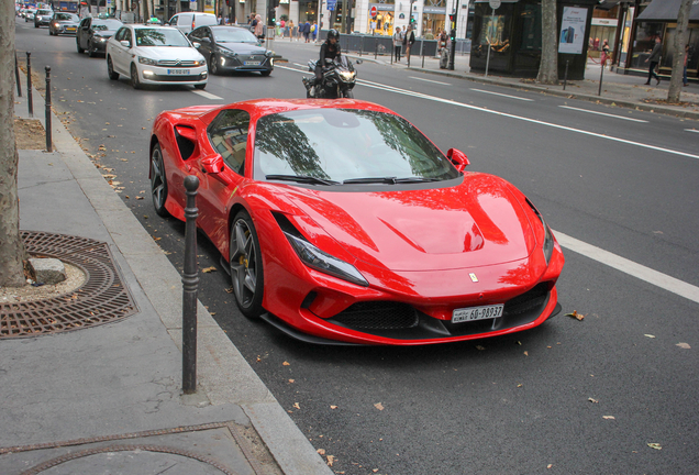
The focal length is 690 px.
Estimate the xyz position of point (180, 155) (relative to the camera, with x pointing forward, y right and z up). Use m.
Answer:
(6.13, -1.50, 0.73)

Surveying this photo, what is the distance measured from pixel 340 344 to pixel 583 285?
2.46 meters

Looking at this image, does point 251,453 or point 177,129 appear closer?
point 251,453

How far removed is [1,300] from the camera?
4.43 metres

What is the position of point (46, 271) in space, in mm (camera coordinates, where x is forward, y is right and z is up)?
(4758, -2094, -232)

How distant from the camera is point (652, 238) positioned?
6863mm

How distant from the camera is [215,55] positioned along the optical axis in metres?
23.3

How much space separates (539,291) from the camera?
14.1 feet

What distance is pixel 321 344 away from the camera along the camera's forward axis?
3926 millimetres

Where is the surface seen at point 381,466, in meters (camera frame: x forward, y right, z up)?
(3.03, 0.14, -1.01)

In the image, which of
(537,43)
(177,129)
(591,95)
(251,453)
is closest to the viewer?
(251,453)

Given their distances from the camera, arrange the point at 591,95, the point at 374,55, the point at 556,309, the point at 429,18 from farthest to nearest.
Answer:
the point at 429,18 > the point at 374,55 > the point at 591,95 > the point at 556,309

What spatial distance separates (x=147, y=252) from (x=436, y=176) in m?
2.39

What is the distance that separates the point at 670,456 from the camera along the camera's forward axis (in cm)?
319

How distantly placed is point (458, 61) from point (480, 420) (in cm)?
4096

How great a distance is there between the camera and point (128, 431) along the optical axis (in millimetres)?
3059

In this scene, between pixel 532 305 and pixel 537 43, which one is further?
pixel 537 43

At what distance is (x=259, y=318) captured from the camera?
4504 millimetres

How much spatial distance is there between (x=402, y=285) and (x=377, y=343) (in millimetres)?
369

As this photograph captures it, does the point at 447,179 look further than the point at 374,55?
No

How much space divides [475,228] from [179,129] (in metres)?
3.10

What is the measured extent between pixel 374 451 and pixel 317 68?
47.5 feet

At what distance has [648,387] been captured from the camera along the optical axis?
383 cm
